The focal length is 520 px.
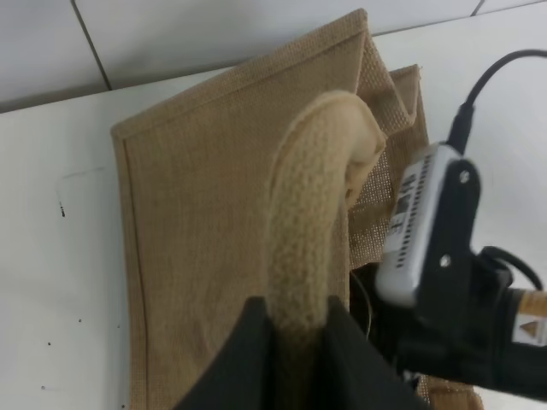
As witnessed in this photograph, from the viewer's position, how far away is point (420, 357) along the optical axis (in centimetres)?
27.0

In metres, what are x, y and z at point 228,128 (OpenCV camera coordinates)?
(-0.035, -0.058, 0.411)

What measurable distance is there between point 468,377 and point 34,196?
402mm

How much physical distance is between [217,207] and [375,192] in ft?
0.471

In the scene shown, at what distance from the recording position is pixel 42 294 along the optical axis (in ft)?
1.539

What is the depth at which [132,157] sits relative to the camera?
0.475 m

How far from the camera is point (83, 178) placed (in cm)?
49.5

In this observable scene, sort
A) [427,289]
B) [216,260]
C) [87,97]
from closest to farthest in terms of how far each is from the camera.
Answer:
[427,289] → [216,260] → [87,97]

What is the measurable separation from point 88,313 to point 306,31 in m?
0.337

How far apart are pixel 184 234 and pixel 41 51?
19.9 centimetres

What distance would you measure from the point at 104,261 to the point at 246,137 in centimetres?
18.7

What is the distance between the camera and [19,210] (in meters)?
0.484

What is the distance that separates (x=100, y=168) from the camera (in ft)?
1.636

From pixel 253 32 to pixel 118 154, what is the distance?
0.560ft

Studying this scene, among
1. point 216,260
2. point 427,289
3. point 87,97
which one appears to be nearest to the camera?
point 427,289

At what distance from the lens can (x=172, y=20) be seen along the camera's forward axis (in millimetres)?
452

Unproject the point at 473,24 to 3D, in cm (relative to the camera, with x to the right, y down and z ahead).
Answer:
(21.6, -19.2, 56.7)

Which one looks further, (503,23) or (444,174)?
(503,23)

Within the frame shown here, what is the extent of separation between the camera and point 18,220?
482 millimetres

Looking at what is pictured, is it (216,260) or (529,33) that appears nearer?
(216,260)

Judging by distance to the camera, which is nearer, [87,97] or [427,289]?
[427,289]

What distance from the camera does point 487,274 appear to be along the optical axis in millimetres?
266

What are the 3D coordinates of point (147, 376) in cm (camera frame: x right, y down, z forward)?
(-10.7, 14.8, 44.6)
